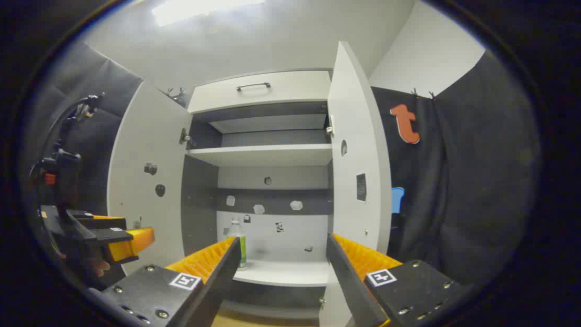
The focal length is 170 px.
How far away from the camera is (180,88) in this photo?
0.90 m

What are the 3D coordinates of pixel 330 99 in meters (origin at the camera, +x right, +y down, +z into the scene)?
(0.116, -0.207, 0.438)

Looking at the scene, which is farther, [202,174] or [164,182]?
[202,174]

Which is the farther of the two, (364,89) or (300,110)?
(300,110)

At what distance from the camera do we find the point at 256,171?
78.0 centimetres

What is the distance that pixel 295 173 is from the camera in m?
0.76

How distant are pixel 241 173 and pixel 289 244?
1.445 ft

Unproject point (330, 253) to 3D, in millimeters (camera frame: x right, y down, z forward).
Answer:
(38, 92, 130)

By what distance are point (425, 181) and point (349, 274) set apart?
1043 mm

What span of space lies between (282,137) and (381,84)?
6.255 feet

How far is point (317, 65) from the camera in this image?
193.5 cm

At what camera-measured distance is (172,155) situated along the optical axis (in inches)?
16.48

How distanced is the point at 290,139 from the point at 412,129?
795 millimetres

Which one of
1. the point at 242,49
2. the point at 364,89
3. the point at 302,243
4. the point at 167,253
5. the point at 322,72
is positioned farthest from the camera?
the point at 242,49

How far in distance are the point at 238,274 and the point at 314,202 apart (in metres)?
0.46

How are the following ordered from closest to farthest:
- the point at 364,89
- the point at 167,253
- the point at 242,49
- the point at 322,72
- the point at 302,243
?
the point at 364,89, the point at 167,253, the point at 322,72, the point at 302,243, the point at 242,49

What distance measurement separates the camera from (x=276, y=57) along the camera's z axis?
5.727ft

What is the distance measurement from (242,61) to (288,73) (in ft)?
5.62

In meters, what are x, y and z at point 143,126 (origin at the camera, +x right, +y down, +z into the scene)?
(-0.364, -0.108, 0.290)

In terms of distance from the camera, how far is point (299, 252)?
2.206 feet

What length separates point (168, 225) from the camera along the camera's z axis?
370 mm

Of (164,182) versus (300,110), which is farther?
(300,110)

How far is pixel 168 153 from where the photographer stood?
40.2cm
